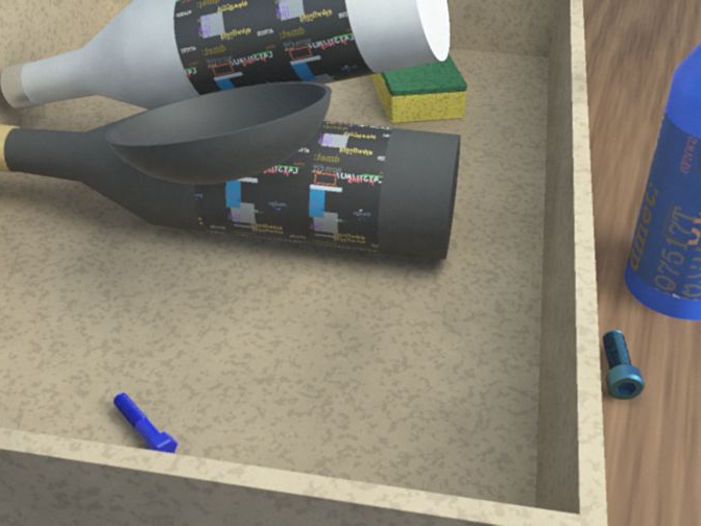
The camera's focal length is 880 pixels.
How far is the bowl at <218, 119> from me, looking through this camera? No need to be exact.
approx. 53 centimeters
How far into the scene is the point at <513, 486>, counting from the camera? No need to be exact.
approx. 41 centimeters
From the camera, how far is the bottle at <234, 49>? No need to be exact.
approx. 52 centimeters
